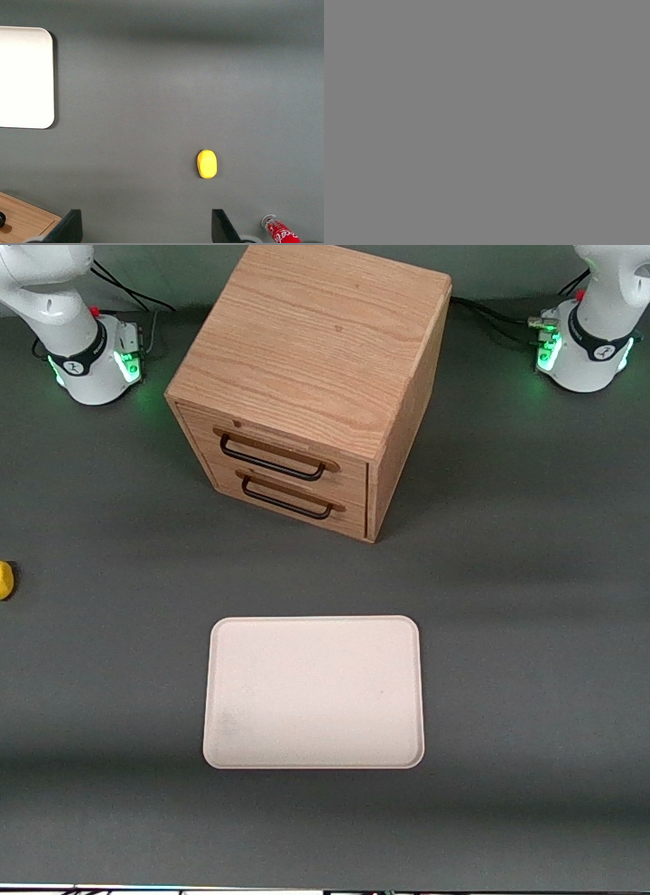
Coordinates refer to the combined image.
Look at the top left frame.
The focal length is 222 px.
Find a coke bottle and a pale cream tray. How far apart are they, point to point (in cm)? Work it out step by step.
Coke bottle: pixel (280, 232), depth ~ 55.7 cm
Pale cream tray: pixel (9, 77), depth ~ 59.5 cm
Gap in the image plane ~ 82.2 cm
Depth gap = 59.5 - 55.7 = 3.8 cm
Total distance = sqrt(gap in the image plane**2 + depth gap**2) = sqrt(82.2**2 + 3.8**2) = 82.3 cm
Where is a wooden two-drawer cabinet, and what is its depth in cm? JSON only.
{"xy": [6, 221], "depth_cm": 54.9}
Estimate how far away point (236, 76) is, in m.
0.59
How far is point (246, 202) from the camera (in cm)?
63.7
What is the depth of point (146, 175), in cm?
63.0
